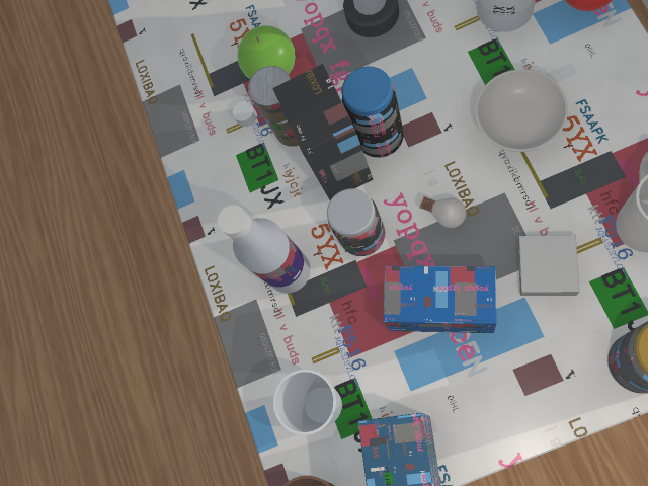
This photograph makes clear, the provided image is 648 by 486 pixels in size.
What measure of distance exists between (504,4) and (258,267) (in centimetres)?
46.1

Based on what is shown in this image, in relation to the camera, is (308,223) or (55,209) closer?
(308,223)

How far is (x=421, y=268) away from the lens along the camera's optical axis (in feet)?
2.579

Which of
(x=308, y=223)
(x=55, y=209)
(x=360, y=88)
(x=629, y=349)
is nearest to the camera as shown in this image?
(x=629, y=349)

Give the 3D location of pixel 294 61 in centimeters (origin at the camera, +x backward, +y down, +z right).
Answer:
(-94.8, -25.2, -4.1)

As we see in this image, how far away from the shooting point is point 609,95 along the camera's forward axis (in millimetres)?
878

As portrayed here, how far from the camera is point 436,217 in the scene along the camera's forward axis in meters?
0.855

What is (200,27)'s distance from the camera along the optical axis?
102.6cm

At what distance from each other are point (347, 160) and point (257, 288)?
21.2 cm

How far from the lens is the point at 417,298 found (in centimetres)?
77.8

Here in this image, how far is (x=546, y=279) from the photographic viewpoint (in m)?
0.808

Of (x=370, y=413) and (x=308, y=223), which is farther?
(x=308, y=223)

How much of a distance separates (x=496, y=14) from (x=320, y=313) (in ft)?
1.484

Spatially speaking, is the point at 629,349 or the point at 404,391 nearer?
the point at 629,349

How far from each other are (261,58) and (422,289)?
381mm

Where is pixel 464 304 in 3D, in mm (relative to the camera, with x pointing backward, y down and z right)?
(-766, 69, 157)

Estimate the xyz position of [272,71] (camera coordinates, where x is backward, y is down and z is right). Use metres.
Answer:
(-0.828, -0.208, -0.062)

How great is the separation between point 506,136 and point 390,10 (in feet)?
0.771

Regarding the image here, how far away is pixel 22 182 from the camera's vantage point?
5.695ft

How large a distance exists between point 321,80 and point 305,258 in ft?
0.746

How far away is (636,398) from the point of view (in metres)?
0.779

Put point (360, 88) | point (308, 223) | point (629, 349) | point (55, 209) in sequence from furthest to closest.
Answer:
point (55, 209) → point (308, 223) → point (360, 88) → point (629, 349)

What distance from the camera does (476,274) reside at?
772mm
